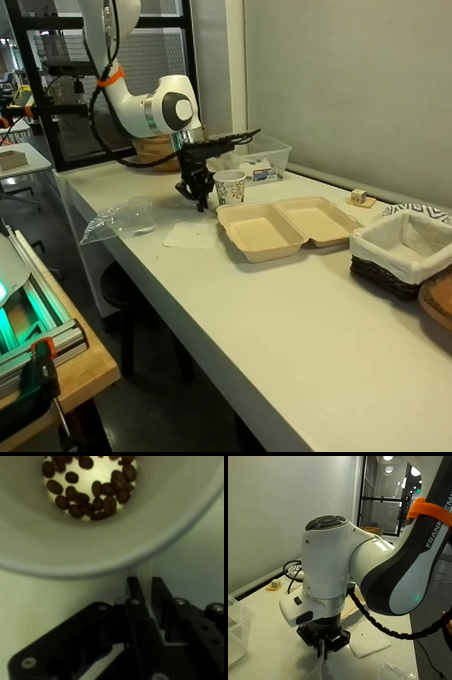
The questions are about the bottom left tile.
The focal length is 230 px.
The z-distance from the camera to the surface at (176, 582) is 173 mm.
From the camera, the surface at (216, 607) is more distant than the surface at (178, 488) by 51 mm.
Seen from the camera, of the surface at (153, 560) and the surface at (166, 627) the further one is the surface at (153, 560).
The direct distance between the surface at (66, 492) and the surface at (178, 488) works out to 97 mm.
The z-distance from the camera to the surface at (43, 478) is 149 mm.
From where the picture was taken, the surface at (66, 492) is about 149 mm away.
The segment joining the surface at (216, 607) and the surface at (43, 478) has a length of 131 mm.
